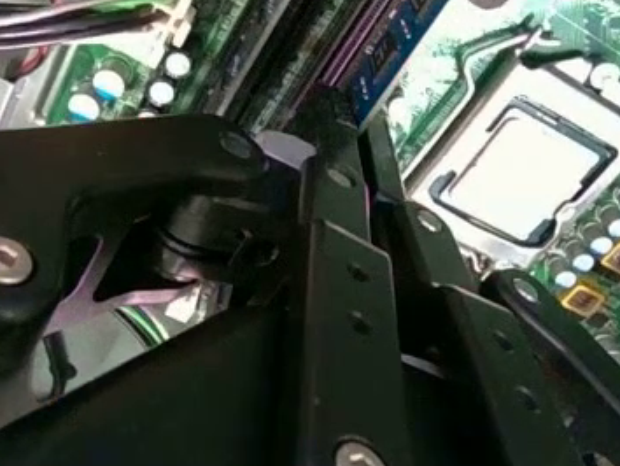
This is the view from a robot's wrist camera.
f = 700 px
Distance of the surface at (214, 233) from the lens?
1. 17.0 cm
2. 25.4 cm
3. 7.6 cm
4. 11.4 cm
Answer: 4
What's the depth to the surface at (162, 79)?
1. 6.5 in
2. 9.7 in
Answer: 1
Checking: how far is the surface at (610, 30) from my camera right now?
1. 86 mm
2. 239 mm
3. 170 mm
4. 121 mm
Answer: 3
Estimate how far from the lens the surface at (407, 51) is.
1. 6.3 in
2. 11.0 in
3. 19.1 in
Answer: 1
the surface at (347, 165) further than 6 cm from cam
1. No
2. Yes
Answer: 2
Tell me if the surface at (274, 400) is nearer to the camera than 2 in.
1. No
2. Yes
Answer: 1
